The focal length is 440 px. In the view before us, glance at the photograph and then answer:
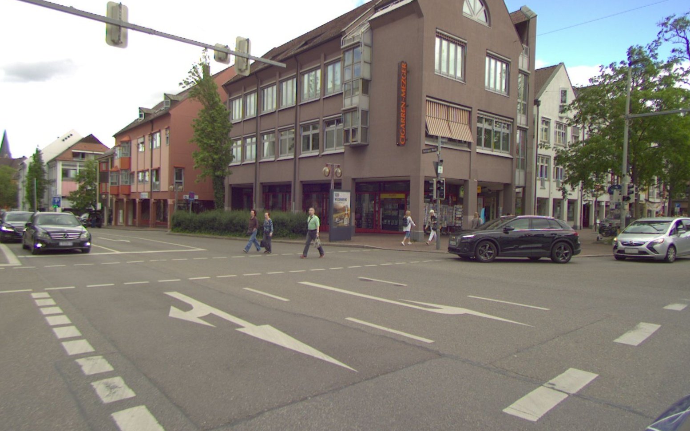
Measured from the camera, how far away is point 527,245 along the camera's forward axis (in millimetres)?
15766

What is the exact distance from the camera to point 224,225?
2669cm

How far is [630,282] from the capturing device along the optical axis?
10827 millimetres

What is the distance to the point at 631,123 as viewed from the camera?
23835mm

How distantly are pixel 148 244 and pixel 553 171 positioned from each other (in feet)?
124

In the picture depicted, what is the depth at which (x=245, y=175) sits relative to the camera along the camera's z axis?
118ft

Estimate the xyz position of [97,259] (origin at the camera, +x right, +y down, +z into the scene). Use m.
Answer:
(-7.46, 1.29, 12.69)

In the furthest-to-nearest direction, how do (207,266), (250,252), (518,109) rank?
(518,109) → (250,252) → (207,266)

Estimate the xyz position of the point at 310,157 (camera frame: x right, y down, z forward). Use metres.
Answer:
(-2.36, -3.73, 29.40)

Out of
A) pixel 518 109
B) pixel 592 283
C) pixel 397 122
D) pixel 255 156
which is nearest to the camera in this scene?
pixel 592 283

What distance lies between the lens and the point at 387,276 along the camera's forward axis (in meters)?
10.9

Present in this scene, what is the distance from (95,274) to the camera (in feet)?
31.7

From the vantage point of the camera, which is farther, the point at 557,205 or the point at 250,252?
the point at 557,205

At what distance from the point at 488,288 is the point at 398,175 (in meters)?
15.6

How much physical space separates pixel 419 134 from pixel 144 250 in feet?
46.0

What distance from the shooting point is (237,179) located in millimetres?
37005

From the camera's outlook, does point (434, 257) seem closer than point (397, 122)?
Yes

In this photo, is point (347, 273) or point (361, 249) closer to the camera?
point (347, 273)

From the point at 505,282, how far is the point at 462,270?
194cm

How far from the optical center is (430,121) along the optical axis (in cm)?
2287

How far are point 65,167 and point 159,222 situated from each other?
39399 millimetres

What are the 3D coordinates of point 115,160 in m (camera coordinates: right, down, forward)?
(-30.18, -7.03, 55.43)

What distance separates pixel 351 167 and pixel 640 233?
14138 mm
